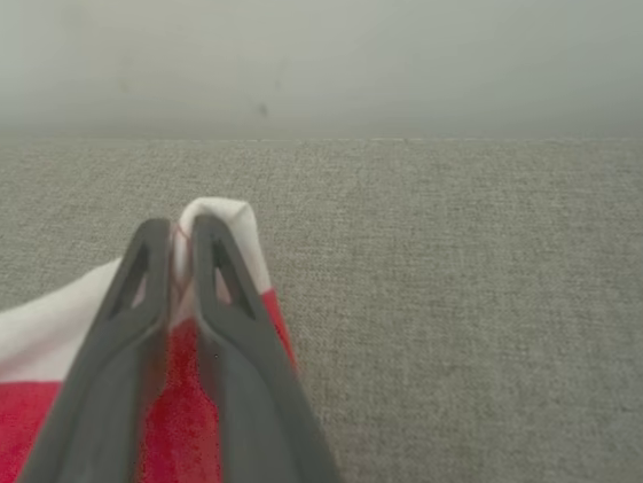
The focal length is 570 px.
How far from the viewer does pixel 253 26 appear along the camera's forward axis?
0.315 m

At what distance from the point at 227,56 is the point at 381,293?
23.5cm

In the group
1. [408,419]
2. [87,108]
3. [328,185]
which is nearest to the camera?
[408,419]

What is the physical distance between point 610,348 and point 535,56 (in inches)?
9.13

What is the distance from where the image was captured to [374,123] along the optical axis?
35.9 cm

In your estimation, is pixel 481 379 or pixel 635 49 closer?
pixel 481 379

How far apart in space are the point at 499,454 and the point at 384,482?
22 mm

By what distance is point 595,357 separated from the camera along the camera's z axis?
0.127m

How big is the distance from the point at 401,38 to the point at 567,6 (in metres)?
0.078

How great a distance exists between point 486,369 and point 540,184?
6.1 centimetres

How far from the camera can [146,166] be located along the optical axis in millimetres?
195

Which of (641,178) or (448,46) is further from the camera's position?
(448,46)

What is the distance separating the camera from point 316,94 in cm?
34.6

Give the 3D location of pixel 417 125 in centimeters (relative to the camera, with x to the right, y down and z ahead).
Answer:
(5.6, -7.1, 35.9)

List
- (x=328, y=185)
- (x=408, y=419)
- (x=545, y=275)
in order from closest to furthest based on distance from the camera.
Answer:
(x=408, y=419), (x=545, y=275), (x=328, y=185)

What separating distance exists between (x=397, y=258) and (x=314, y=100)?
22.1cm

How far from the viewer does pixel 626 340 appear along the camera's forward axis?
0.130m

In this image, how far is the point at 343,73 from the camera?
334 millimetres

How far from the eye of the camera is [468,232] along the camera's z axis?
0.153 metres

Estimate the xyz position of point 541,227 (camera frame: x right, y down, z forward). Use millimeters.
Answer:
(53, -4, 153)

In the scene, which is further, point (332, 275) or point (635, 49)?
point (635, 49)

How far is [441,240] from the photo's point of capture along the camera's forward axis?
153 mm

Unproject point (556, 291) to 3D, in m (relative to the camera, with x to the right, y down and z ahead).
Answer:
(0.051, 0.011, 0.139)
